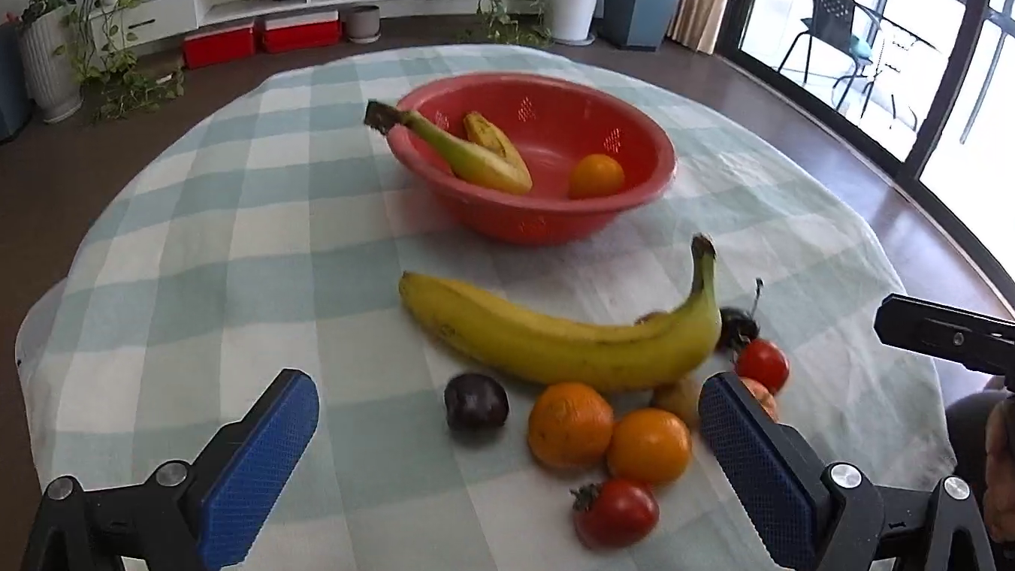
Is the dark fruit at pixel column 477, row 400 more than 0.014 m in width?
Yes.
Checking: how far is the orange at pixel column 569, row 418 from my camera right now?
I'd estimate 19.2 cm.
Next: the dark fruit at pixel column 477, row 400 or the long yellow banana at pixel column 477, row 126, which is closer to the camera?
the dark fruit
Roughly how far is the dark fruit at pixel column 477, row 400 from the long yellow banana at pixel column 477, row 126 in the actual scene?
Around 23.4 cm.
